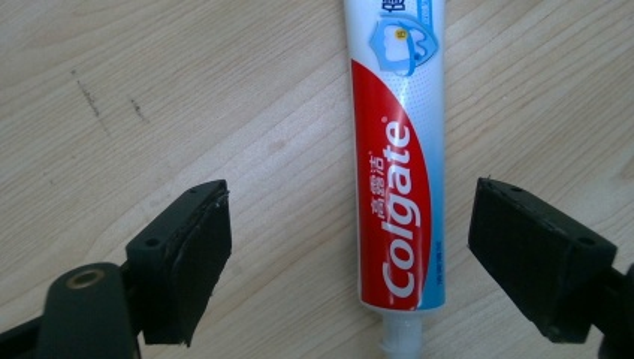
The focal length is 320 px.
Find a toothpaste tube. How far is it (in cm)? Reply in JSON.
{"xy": [395, 27], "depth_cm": 14.2}
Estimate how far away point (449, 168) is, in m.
0.163
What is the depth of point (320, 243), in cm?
16.7
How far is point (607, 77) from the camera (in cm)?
15.8
